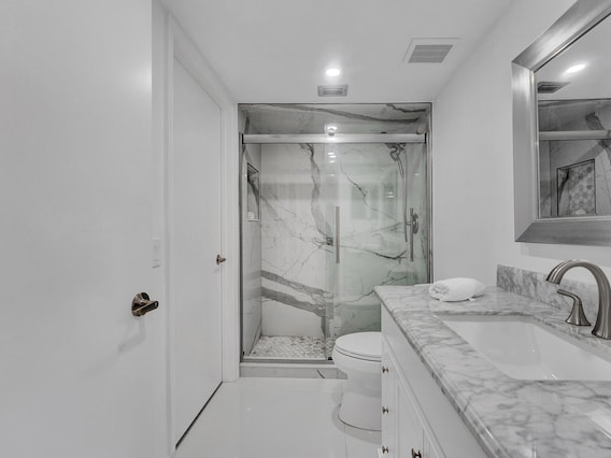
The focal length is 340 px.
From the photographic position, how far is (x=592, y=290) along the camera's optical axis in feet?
3.38

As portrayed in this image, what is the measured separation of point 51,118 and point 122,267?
40 centimetres

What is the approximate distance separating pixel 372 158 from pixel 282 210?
1.13 m

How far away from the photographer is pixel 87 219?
78cm

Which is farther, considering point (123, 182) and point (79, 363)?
point (123, 182)

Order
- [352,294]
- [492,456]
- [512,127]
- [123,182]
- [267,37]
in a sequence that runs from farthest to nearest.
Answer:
1. [352,294]
2. [267,37]
3. [512,127]
4. [123,182]
5. [492,456]

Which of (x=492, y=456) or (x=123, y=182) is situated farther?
(x=123, y=182)

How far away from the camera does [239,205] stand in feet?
8.78

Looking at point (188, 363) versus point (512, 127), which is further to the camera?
point (188, 363)

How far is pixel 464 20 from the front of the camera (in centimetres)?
161

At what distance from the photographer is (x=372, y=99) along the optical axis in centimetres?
260

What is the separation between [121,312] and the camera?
3.01 feet

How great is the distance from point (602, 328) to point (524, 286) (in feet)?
1.76

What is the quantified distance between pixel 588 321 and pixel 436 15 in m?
1.43

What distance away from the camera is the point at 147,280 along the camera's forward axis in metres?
1.07

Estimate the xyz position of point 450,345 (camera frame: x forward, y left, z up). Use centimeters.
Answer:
(82, -35, -29)

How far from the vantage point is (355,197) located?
2.71m

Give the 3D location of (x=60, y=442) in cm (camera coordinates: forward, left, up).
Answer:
(70, 51, -44)

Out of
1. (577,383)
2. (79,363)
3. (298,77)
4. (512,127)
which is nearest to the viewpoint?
(577,383)

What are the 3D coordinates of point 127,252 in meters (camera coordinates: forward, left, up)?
(0.95, 0.50, -0.06)

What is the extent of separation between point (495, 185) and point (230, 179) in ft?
5.85

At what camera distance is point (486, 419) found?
0.50m

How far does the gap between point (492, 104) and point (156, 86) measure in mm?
1604
